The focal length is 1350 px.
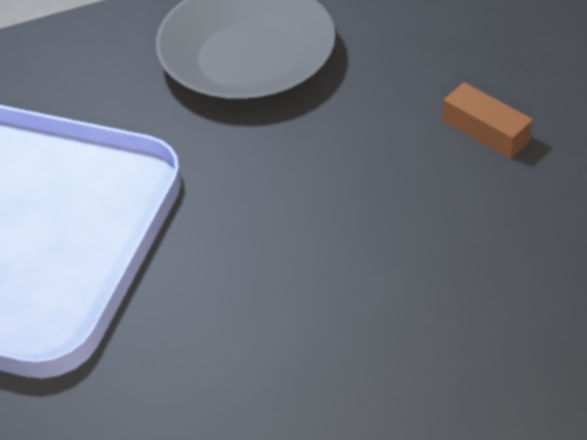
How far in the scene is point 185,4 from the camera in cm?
118.1

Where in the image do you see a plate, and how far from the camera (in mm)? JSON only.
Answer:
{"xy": [244, 39], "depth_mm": 1176}

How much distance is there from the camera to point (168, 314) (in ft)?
3.227

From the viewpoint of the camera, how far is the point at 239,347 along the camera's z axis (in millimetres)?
960

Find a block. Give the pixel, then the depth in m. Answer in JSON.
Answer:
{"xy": [487, 120], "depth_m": 1.066}

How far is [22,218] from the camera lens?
41.35 inches

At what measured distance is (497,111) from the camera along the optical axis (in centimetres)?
107.2

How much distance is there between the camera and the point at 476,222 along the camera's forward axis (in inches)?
40.38

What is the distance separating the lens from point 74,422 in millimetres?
926

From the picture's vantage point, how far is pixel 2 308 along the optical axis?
992 mm

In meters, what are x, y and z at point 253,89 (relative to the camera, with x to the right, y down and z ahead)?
(-0.033, -0.109, 1.130)
